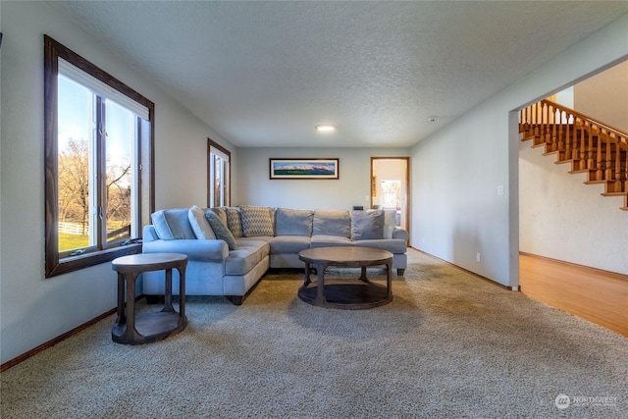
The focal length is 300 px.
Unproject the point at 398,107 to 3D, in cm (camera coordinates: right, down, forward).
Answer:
(113, -136, 394)

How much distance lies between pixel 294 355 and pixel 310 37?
7.51 feet

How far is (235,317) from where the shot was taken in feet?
8.10

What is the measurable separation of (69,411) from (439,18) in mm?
3058

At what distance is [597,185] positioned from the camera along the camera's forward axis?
4285mm

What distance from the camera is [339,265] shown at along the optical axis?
108 inches

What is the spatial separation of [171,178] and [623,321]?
4.57 meters

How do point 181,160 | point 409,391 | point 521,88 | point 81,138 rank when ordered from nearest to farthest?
point 409,391 → point 81,138 → point 521,88 → point 181,160

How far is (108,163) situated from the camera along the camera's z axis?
8.86 feet

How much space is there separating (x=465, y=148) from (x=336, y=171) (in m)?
2.96

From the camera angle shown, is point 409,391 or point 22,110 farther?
point 22,110

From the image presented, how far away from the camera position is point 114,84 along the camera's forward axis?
2.57 metres

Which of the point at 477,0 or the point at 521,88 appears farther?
the point at 521,88

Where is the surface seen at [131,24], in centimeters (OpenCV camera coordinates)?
(-131, -134, 213)

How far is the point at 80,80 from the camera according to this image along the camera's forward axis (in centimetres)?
224

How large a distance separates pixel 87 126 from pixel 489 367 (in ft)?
11.1

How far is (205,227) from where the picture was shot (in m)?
3.06

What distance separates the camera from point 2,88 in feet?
5.48

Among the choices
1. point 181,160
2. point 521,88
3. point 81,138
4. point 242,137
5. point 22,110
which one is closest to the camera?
point 22,110

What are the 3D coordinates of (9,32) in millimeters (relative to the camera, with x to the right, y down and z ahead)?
(-1767, -1024, 1713)

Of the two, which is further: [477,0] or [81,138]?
[81,138]

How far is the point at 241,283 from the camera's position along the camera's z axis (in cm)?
279

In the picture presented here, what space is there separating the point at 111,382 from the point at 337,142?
17.5 ft
